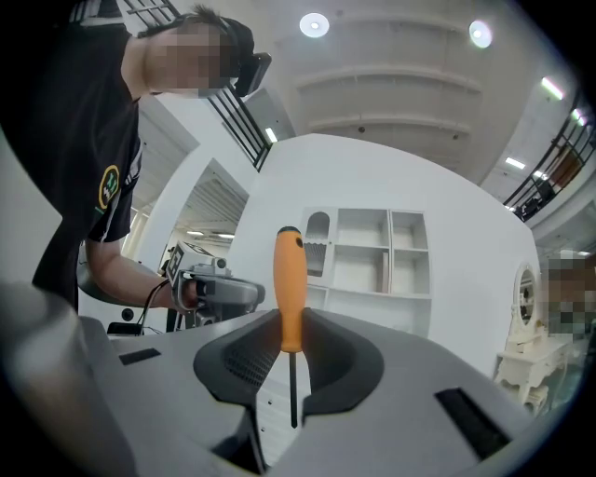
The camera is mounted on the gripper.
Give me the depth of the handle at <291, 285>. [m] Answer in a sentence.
In this image, the depth of the handle at <291, 285> is roughly 0.10 metres.
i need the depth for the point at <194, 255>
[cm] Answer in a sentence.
Looking through the camera, the point at <194, 255> is about 21 centimetres away.
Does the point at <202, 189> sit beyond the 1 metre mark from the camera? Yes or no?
yes
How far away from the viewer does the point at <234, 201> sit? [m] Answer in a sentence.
The estimated depth of the point at <234, 201> from the camera is 2.63 metres.
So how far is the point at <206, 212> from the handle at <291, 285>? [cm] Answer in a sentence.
A straight line from the point at <206, 212> to the handle at <291, 285> would be 407 centimetres long.
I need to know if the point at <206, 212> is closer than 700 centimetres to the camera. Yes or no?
yes
